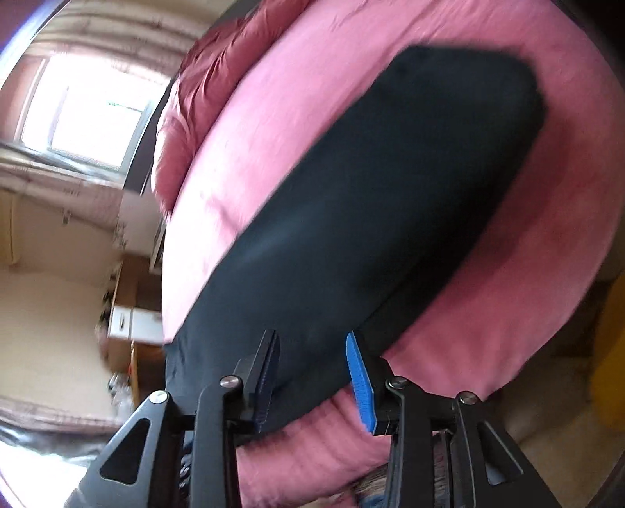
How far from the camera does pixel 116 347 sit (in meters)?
1.272

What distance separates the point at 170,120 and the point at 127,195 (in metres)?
0.963

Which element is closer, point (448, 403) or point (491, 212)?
point (448, 403)

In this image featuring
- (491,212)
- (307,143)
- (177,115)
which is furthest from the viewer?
(177,115)

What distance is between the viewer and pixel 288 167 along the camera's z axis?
0.269m

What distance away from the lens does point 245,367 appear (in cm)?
9.2

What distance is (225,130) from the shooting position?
2.054 ft

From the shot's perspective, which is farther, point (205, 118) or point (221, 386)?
point (205, 118)

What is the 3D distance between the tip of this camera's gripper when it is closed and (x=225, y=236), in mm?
288

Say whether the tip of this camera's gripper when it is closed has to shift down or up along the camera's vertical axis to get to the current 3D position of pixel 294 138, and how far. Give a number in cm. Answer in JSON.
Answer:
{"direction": "up", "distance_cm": 21.1}

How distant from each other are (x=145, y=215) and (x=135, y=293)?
79.1cm

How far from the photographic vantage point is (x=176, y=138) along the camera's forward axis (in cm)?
89.3

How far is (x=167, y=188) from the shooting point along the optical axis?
1004mm

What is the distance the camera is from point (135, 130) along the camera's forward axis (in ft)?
4.245

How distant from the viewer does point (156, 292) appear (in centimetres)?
207.3

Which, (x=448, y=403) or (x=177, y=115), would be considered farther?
(x=177, y=115)

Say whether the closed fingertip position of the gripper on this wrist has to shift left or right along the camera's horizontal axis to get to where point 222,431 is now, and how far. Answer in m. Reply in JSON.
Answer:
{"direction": "left", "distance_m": 0.027}

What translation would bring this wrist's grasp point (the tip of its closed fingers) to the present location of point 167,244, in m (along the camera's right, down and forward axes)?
(-0.602, -0.160, 0.755)

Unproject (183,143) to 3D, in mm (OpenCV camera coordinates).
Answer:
(-608, -621, 910)

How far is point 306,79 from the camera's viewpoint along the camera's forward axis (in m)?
0.305

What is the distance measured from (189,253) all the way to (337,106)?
1.534 feet

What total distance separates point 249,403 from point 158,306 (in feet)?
8.339

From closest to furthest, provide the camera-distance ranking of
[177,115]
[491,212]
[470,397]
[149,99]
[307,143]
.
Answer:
[470,397]
[491,212]
[307,143]
[177,115]
[149,99]

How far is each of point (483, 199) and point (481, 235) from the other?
0.082ft

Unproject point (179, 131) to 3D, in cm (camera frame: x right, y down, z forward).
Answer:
(-62.6, -68.2, 88.2)

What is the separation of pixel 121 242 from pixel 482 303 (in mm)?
2364

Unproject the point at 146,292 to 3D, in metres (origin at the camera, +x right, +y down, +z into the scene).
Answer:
(-1.660, 0.198, 2.032)
